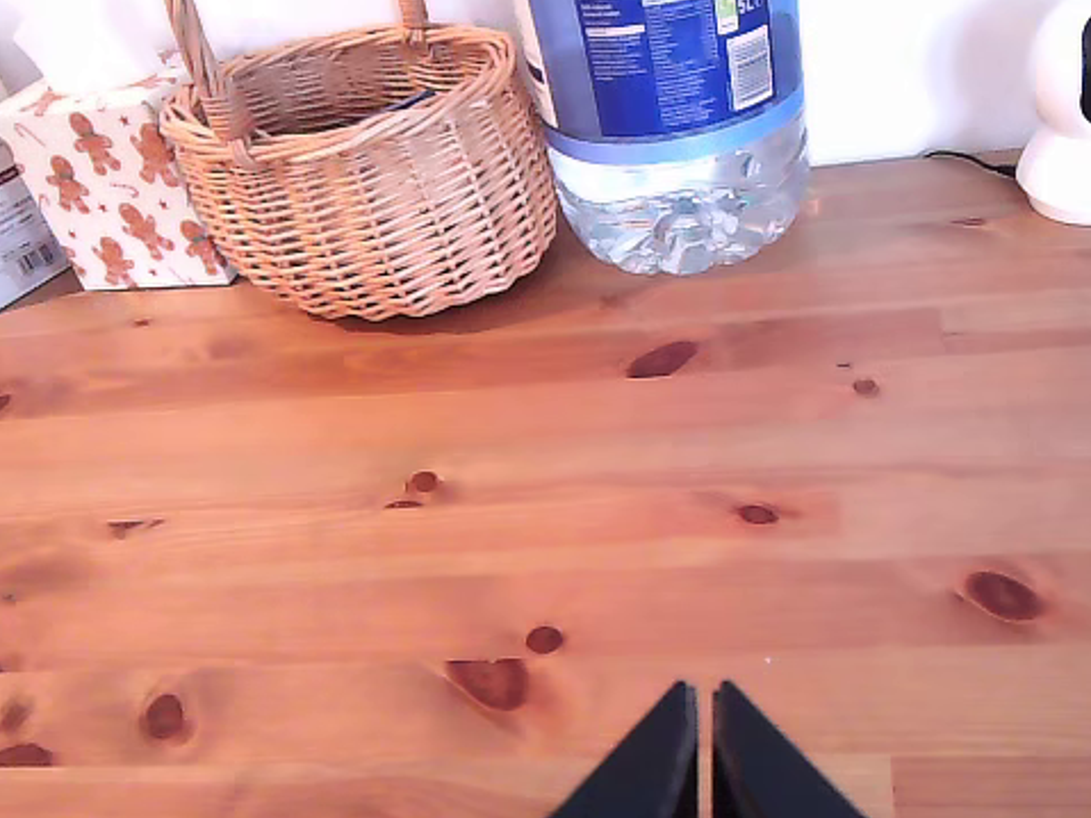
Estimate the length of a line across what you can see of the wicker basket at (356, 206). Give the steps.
Actual size ≈ 20.4 cm
Edges: (165, 136), (534, 121)
Size in pixels = √((534 − 165)² + (136 − 121)²) = 369 px
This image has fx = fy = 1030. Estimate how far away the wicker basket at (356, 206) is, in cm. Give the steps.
Distance from the camera = focal length × actual size ÷ size in pixels = 1030 × 20.4 ÷ 369 = 56.9 cm
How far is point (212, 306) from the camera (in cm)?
68.1
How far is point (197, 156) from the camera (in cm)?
56.9
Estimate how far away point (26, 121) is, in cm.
63.3
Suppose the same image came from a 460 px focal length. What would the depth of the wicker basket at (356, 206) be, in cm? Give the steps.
Distance from the camera = focal length × actual size ÷ size in pixels = 460 × 20.4 ÷ 369 = 25.4 cm
